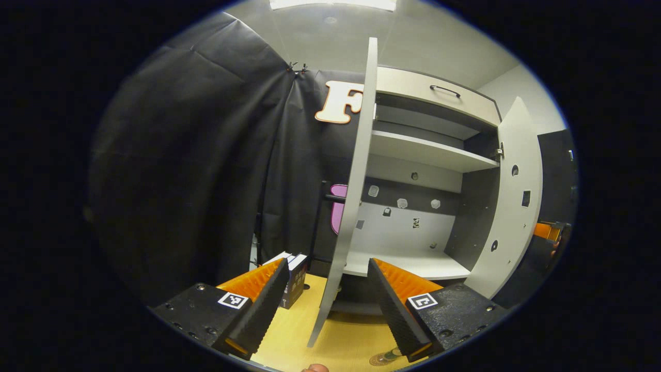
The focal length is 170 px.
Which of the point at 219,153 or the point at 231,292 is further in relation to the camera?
the point at 219,153

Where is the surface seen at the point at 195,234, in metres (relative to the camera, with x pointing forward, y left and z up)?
(0.396, 0.456, -0.176)

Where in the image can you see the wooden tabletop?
(294,336)

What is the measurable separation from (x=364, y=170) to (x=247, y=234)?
692 mm

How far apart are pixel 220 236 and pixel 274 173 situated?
1.356ft

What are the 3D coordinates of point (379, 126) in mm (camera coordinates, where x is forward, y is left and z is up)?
(671, -217, 312)

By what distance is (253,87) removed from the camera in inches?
19.66

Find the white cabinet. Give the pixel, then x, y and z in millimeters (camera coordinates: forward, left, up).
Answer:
(428, 155), at (489, -339, 130)

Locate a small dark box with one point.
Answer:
[294,279]

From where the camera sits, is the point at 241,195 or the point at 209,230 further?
the point at 241,195

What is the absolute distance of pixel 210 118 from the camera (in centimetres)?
36.7

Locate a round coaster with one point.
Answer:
[386,356]

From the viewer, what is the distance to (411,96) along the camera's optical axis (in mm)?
382

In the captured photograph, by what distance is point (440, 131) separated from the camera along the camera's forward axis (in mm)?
573

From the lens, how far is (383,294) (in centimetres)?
8.8

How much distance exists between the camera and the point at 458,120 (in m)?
0.403

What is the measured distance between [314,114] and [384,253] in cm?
79.5

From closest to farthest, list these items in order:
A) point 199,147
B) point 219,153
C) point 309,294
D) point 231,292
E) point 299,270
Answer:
point 231,292
point 199,147
point 219,153
point 299,270
point 309,294

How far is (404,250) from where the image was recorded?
24.58 inches

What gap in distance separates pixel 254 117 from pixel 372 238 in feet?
2.525

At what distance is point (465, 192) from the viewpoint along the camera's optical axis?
21.52 inches
